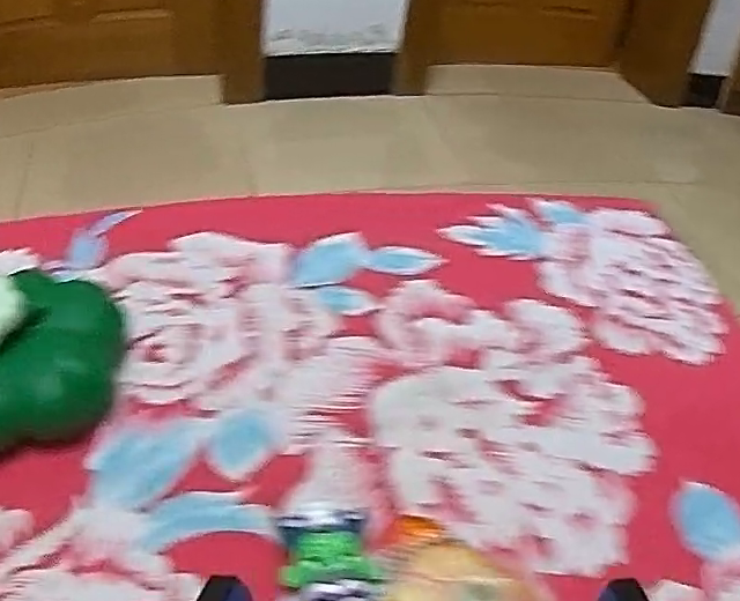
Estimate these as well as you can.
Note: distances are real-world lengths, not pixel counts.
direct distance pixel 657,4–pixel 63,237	87.4 inches
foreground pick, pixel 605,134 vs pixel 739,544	pixel 739,544
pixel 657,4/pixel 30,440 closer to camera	pixel 30,440
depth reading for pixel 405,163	62.9 inches
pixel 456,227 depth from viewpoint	15.2 inches
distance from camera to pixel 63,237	14.0 inches
